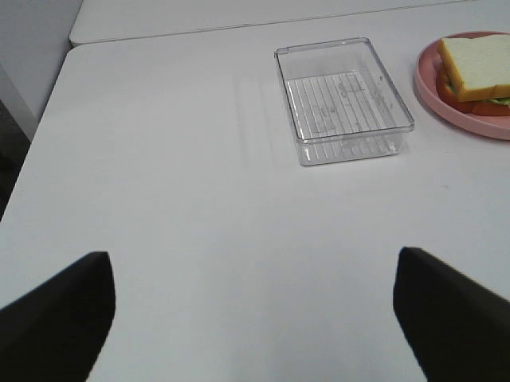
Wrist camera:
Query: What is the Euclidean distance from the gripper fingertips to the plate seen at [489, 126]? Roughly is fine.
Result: 45 centimetres from the fingertips.
